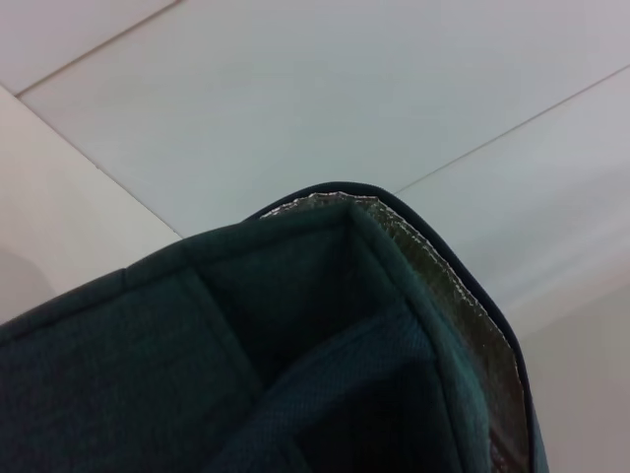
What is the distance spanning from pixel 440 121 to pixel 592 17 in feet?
0.561

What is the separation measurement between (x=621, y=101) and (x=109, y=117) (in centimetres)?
61.9

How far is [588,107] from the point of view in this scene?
0.732 metres

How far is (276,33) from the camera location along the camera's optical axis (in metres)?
0.450

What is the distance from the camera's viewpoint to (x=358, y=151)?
2.016 feet

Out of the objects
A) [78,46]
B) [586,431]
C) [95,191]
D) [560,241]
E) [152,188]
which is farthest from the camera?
[586,431]

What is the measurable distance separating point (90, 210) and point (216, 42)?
154 mm

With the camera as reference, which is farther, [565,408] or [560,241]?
[565,408]

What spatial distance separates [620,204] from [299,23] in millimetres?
837

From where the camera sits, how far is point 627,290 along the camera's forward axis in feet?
5.288

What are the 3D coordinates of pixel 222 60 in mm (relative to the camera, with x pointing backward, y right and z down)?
(-452, -64, -134)

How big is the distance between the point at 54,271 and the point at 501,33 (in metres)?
0.435

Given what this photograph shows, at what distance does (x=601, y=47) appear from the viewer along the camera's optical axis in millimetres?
639

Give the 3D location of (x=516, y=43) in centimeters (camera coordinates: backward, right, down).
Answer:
(-57.5, 19.7, -18.6)

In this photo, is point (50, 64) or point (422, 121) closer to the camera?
point (50, 64)

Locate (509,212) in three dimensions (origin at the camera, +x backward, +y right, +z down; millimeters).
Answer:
(-903, 300, -41)

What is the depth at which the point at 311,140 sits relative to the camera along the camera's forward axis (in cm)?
57.1

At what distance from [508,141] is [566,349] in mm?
1073

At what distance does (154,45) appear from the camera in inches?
16.50

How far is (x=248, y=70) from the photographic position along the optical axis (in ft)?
1.540

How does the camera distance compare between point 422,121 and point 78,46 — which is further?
point 422,121

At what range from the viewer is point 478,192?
0.805 metres

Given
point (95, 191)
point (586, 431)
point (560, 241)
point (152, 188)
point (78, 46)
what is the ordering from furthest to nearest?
point (586, 431) > point (560, 241) > point (152, 188) > point (95, 191) > point (78, 46)
